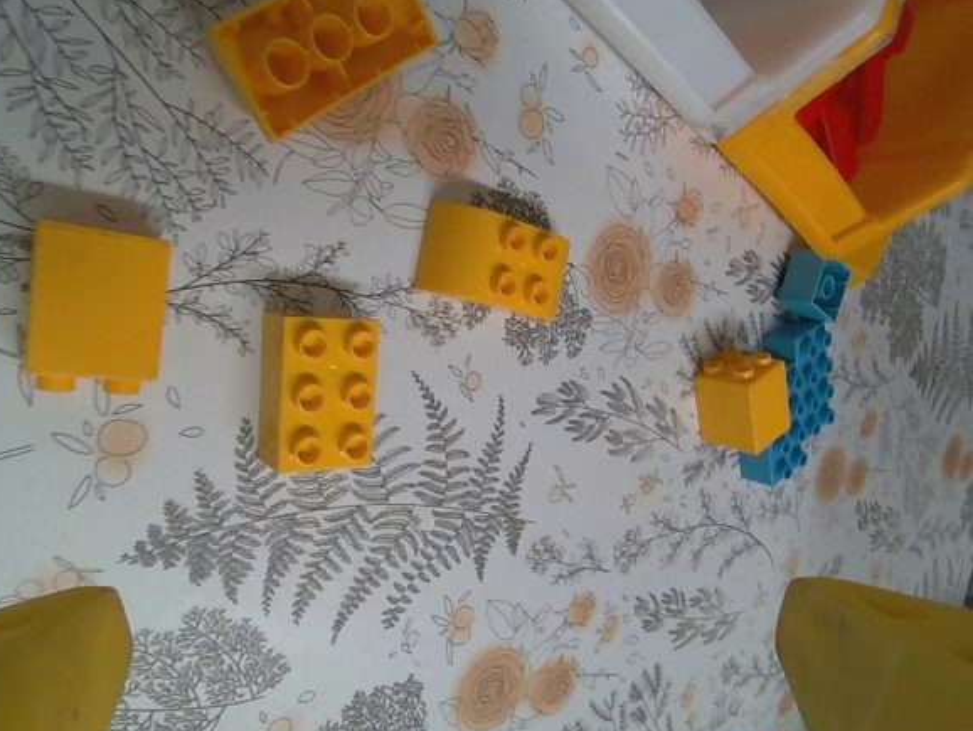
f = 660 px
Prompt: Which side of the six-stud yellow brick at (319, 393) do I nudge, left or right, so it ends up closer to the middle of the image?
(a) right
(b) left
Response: b

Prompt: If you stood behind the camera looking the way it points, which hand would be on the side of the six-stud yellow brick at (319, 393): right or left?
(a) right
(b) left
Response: b

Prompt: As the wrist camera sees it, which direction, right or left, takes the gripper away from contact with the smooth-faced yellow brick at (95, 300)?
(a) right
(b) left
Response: a

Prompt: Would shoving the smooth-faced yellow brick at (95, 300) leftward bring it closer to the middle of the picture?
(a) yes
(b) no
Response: b

